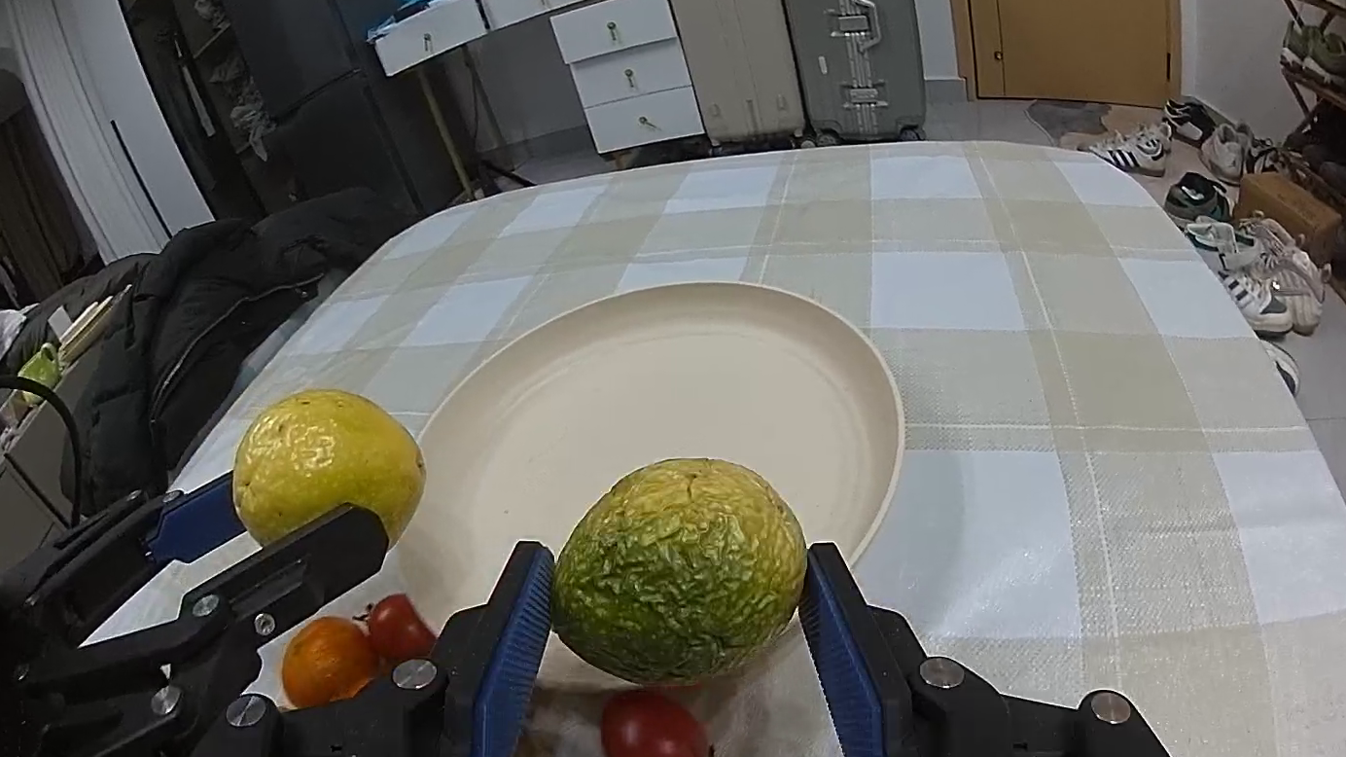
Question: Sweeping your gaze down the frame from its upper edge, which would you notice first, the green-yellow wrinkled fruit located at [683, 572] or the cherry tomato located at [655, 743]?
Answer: the green-yellow wrinkled fruit

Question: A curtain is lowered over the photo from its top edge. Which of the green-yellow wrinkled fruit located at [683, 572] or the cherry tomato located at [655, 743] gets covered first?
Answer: the green-yellow wrinkled fruit

